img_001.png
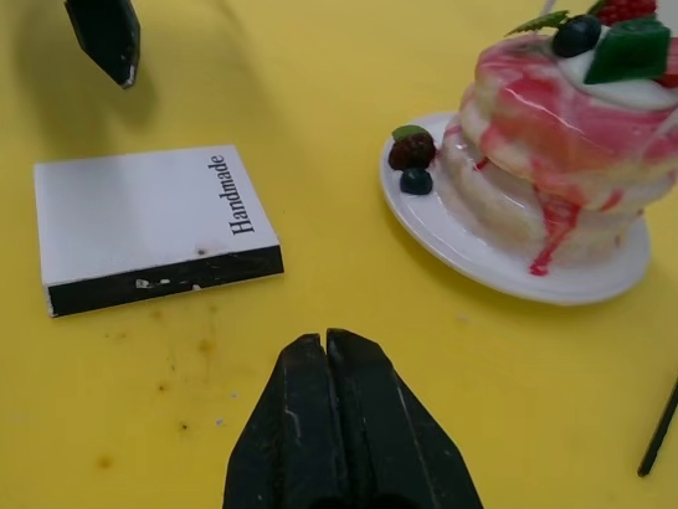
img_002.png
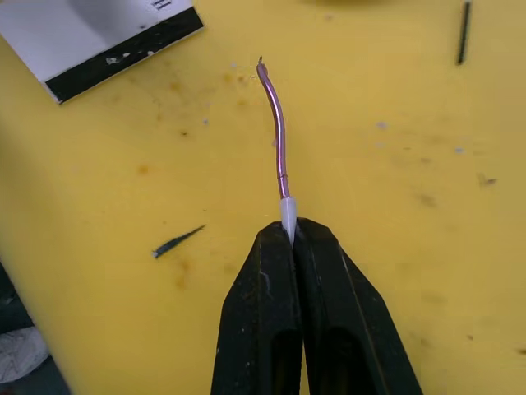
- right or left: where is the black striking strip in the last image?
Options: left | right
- left
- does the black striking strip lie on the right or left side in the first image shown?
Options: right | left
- left
